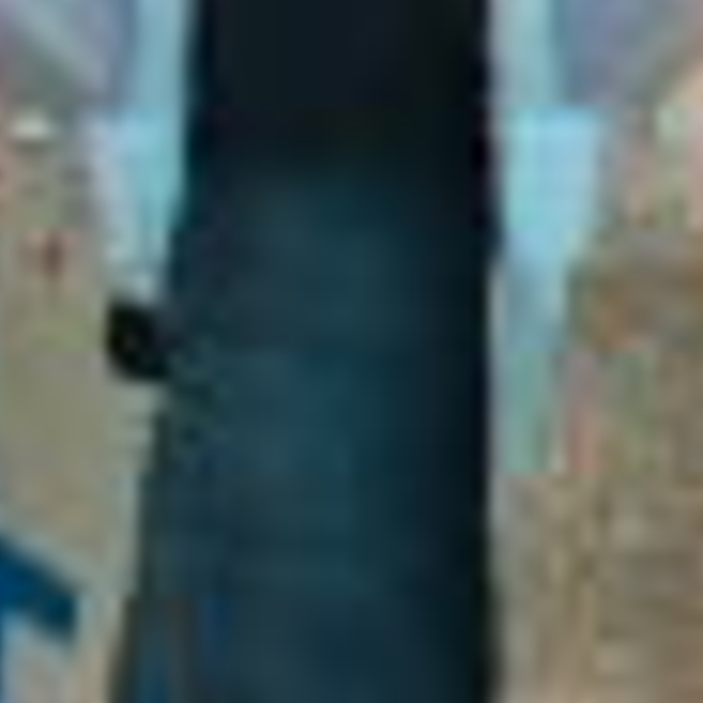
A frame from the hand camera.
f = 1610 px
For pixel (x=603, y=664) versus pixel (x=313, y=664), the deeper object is pixel (x=603, y=664).
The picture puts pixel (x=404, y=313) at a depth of 14.7 cm.
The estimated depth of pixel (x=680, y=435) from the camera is 28.4 cm.
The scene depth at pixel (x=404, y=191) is 15.2 cm.
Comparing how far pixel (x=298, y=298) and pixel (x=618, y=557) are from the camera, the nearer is pixel (x=298, y=298).
